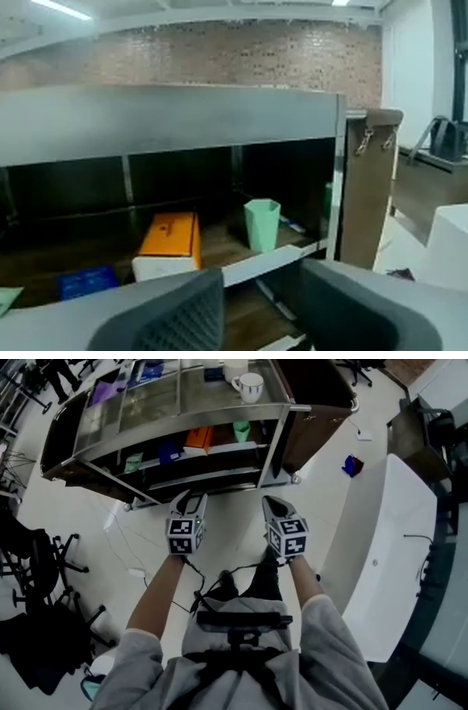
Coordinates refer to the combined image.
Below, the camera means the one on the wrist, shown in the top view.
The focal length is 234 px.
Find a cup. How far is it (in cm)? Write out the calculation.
Location: (262, 223)
Edge pixels: (261, 198), (261, 253)
Apparent size = 253 − 198 = 55 px
Physical size ≈ 10.6 cm
Depth = focal length × physical size ÷ apparent size = 234 × 10.6 ÷ 55 = 45.1 cm
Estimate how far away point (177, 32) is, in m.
3.433
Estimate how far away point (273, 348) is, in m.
0.498
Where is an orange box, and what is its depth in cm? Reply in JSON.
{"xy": [169, 239], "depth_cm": 34.6}
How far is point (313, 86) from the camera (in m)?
3.603
